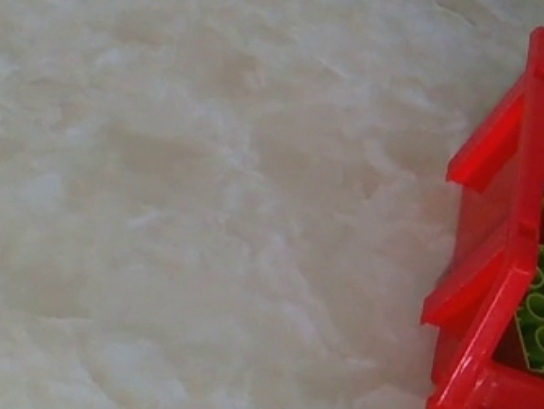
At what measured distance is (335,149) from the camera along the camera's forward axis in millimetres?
356

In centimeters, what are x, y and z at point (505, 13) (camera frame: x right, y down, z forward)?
(15.5, -12.8, 46.9)

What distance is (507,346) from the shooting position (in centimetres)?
29.1

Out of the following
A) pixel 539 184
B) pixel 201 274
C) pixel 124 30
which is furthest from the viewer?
pixel 124 30

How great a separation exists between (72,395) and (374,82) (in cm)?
25.2

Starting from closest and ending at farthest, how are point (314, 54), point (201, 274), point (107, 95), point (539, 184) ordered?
point (539, 184), point (201, 274), point (107, 95), point (314, 54)

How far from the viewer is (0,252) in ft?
0.879

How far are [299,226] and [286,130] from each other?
2.43 inches

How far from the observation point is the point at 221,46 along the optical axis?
0.379m

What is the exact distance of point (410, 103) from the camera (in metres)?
0.393

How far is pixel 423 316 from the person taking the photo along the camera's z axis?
11.95 inches

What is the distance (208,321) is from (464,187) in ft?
0.539

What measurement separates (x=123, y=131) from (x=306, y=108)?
10.5 centimetres

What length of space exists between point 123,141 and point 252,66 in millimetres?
96

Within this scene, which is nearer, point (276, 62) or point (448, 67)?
point (276, 62)

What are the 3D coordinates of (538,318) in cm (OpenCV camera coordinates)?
(11.5, 5.0, 29.7)

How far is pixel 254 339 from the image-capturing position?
27.9 centimetres

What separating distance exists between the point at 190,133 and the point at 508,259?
0.550 feet

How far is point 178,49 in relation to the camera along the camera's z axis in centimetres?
36.9

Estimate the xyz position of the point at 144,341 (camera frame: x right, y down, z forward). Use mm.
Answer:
(-54, 57, 264)

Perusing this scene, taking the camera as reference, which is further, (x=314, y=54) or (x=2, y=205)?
(x=314, y=54)

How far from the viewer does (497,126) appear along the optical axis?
322 mm

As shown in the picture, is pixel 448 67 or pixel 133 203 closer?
pixel 133 203
